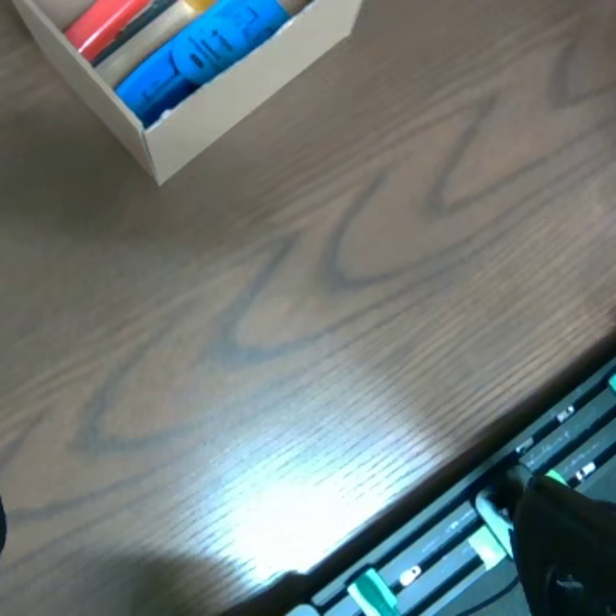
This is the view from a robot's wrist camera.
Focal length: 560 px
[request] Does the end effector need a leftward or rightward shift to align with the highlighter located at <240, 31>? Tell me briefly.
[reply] Left, as far as I can tell.
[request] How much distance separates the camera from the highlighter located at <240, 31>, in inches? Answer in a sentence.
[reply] Its depth is about 15.5 inches.
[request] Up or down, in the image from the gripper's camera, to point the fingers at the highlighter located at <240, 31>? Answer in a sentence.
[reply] Camera frame says up.
